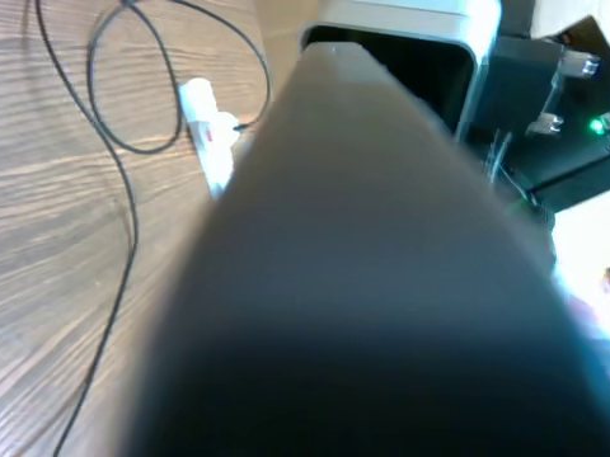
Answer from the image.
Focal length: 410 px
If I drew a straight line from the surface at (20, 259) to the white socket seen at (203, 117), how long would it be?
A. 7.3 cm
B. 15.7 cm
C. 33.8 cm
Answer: C
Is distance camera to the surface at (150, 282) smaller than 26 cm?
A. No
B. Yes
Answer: A
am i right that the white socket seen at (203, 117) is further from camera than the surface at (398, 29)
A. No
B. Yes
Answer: B
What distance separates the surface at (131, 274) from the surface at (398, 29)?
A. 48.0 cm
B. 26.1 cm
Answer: A
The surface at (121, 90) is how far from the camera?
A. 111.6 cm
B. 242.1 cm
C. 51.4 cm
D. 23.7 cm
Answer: C
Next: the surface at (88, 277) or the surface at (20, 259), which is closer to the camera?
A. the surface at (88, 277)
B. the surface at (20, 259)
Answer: B
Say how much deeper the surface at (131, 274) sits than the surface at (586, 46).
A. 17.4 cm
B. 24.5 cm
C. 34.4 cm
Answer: C
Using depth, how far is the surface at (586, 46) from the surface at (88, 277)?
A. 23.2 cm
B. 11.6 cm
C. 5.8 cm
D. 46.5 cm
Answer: D
